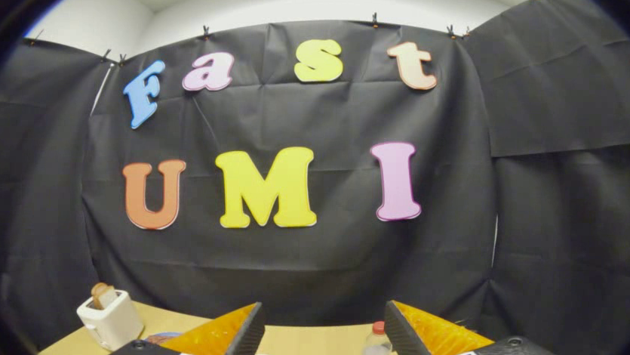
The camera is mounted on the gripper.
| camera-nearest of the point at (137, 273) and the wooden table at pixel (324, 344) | The wooden table at pixel (324, 344) |
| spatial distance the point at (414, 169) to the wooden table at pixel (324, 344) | 72.0 centimeters |
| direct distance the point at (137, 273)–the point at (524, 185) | 159.6 centimeters |
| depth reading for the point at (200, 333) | 8.6 centimeters |
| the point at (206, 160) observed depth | 82.6 centimeters |
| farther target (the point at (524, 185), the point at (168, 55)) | The point at (168, 55) |
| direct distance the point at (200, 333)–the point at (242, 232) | 73.5 centimeters |
